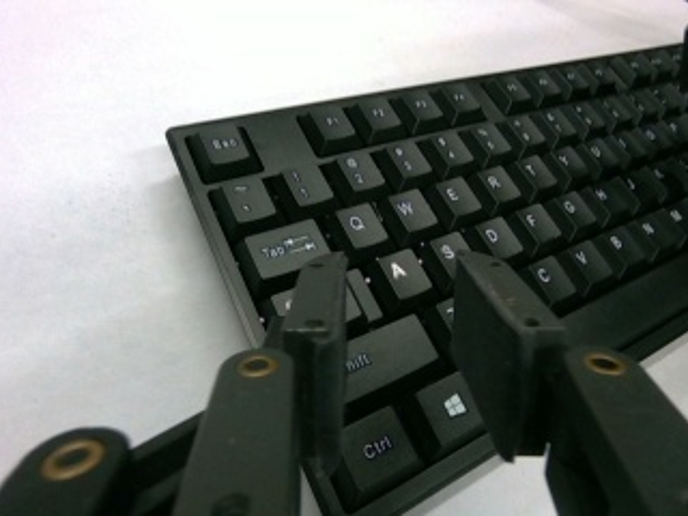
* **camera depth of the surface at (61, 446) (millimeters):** 57
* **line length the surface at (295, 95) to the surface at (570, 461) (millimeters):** 171
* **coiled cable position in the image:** Not visible.
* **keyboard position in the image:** (508, 203)
